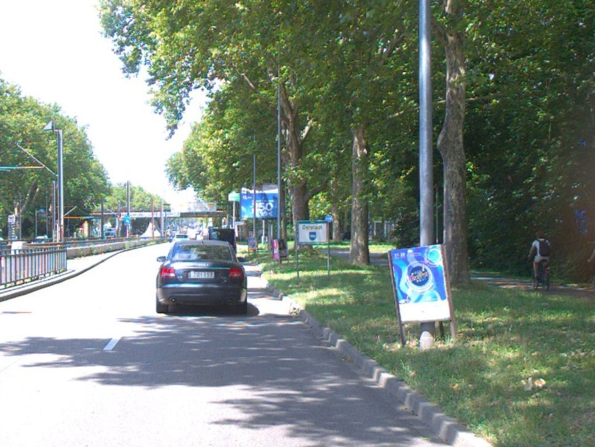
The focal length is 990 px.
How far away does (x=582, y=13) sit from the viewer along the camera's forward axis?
37.1m

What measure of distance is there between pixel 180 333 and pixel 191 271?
3.61m

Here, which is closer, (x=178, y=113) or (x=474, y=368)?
(x=474, y=368)

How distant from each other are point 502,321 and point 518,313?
1465mm

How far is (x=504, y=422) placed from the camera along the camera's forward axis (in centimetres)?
729

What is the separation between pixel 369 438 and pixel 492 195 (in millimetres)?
41262

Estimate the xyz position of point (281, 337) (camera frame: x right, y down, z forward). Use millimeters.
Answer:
(-243, 1623, 14741)

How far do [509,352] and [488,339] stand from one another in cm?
126

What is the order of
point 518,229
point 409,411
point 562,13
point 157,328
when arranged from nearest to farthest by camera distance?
point 409,411 < point 157,328 < point 562,13 < point 518,229

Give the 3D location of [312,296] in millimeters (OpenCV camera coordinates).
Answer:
(310, 1459, 20802)

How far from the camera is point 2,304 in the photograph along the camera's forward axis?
65.7ft

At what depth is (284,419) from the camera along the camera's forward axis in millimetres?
8117

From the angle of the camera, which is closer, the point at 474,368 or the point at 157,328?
the point at 474,368

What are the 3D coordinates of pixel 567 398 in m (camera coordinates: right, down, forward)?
(2.05, 1.27, 7.68)

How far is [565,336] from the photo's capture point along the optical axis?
11730 mm

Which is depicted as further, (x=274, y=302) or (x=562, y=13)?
(x=562, y=13)

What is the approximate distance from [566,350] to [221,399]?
3526 millimetres

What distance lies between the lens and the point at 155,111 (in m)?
52.9

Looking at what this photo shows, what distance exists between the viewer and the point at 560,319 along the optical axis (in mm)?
14078

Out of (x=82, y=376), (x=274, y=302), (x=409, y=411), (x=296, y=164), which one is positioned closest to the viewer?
(x=409, y=411)

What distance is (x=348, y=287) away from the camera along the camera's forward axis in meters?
23.6

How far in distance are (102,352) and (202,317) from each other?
222 inches

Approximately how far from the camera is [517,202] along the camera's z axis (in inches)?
1779
